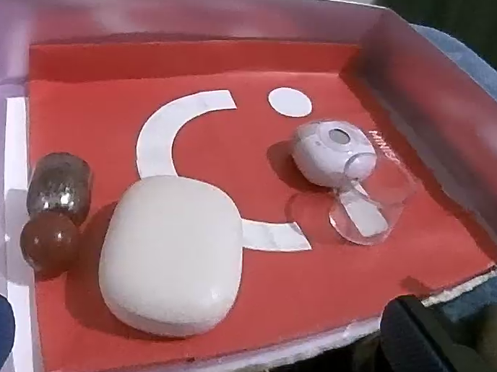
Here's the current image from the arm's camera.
**If the camera photo were rotated 180 degrees, which side of the lilac round gadget at [333, 147] would the red-brown cap at [55, 215] appear on: left or right?**
right

**Someone meant to say 'the right one' of the lilac round gadget at [333, 147] and the red-brown cap at [55, 215], as the camera sees them, but said 'the left one' by mistake. Which did they intend, the lilac round gadget at [333, 147] or the red-brown cap at [55, 215]?**
the lilac round gadget

**If the camera were level and pointing due south, would the white rounded case at [170, 259] be toward the west or east?**
east

**If only the right half of the picture were blacked out, would the white rounded case at [170, 259] be mostly blacked out too?**
no

